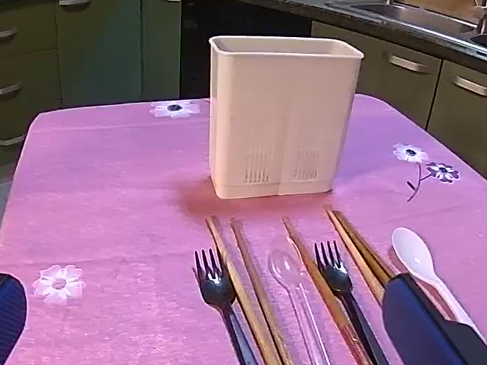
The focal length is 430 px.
Q1. Before I do anything, I need to know how wide the white two-compartment utensil holder @ <283, 94> is. Answer in millimeters.
A1. About 138 mm across.

Q2. I want to know how far the black fork @ <329, 264> is from the camera. Answer in millimeters.
A2. It's roughly 360 mm from the lens.

